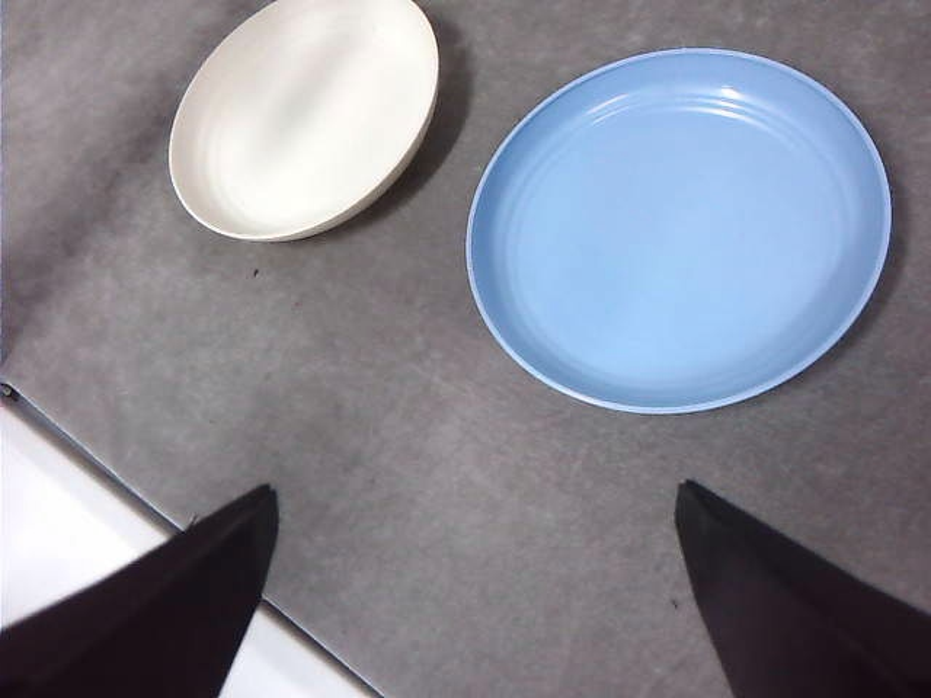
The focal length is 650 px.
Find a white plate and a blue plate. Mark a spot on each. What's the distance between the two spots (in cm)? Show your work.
White plate: pixel (301, 117), depth ≈ 44.7 cm
Blue plate: pixel (680, 221), depth ≈ 34.0 cm
Offset in the image plane ≈ 24.2 cm
Depth offset = 44.7 − 34.0 = 10.7 cm
Distance = √(offset in the image plane² + depth offset²) = √(24.2² + 10.7²) = 26.5 cm
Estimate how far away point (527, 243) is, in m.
0.362
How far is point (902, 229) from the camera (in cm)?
30.7
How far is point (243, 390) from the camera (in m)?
0.398
